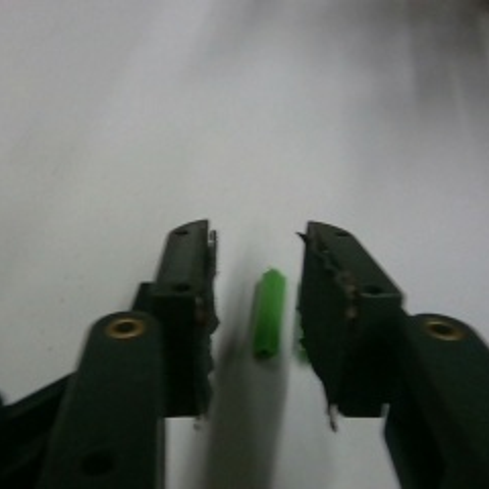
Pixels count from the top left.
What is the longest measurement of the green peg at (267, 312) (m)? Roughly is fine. Roughly 0.03 meters.
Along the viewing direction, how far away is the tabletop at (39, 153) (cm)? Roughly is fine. It's roughly 15 centimeters from the lens.
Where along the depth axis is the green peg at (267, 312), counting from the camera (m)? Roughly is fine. I'd say 0.12 meters.
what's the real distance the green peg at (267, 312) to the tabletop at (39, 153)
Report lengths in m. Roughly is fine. Close to 0.09 meters.
